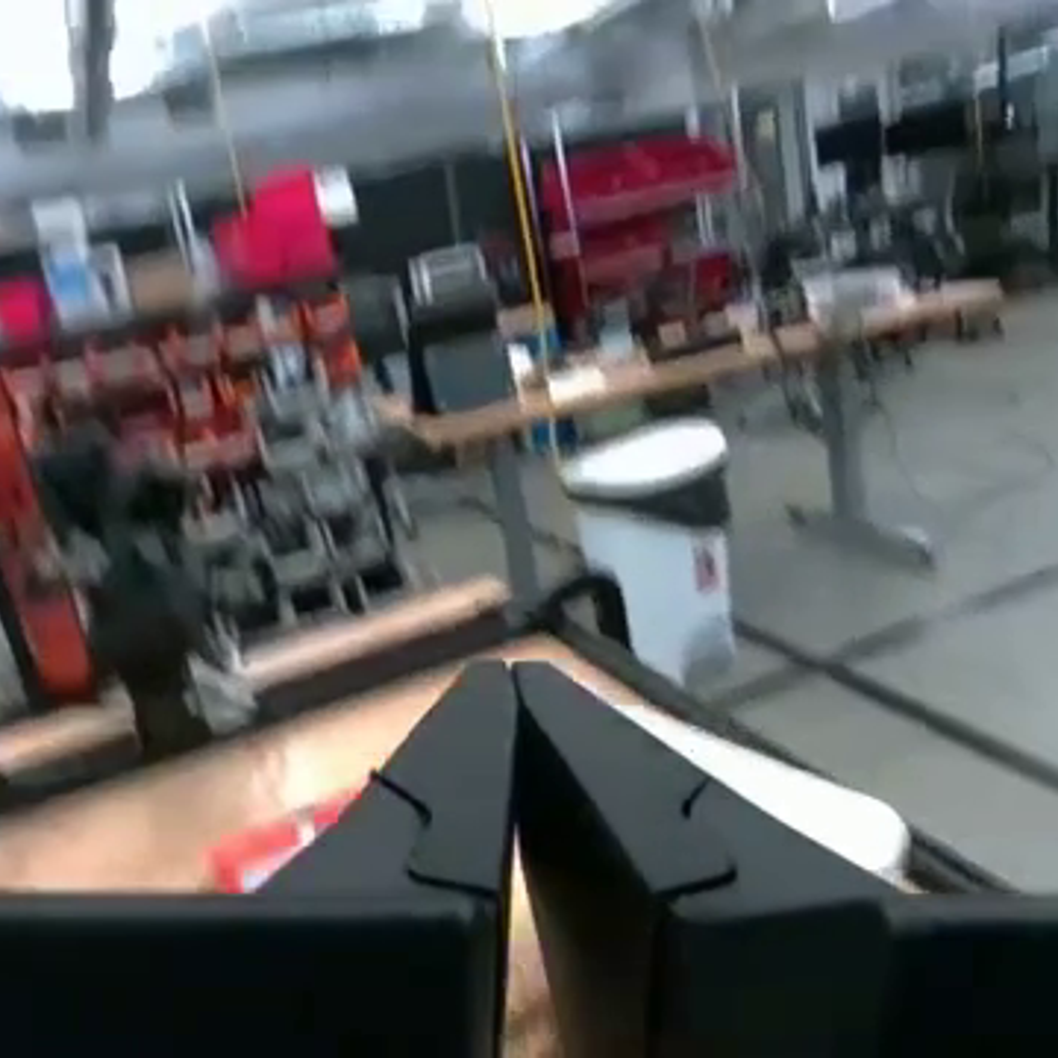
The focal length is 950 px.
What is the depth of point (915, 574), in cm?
287.5
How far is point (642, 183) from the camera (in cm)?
451.5
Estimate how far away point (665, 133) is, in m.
4.67
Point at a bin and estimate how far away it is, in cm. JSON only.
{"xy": [648, 483], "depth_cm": 234.9}
